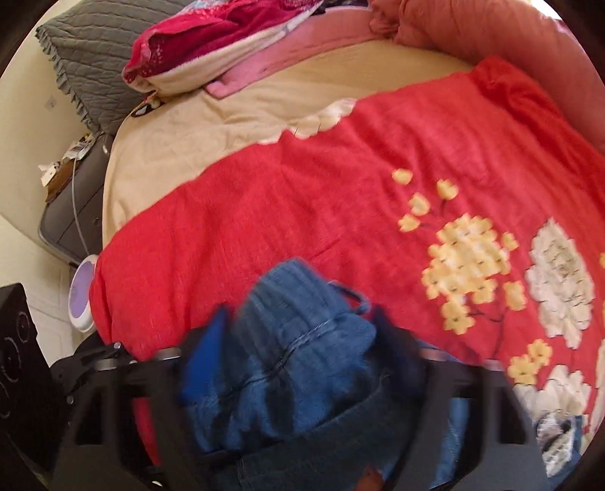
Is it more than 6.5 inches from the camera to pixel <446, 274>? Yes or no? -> No.
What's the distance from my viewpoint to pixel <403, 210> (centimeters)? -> ~15 centimeters.
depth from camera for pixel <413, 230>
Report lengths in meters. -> ~0.15 meters.
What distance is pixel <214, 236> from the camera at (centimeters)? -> ~16 centimeters.
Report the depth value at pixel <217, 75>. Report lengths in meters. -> ~0.35 meters.
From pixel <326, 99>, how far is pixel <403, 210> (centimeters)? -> ~22 centimeters.
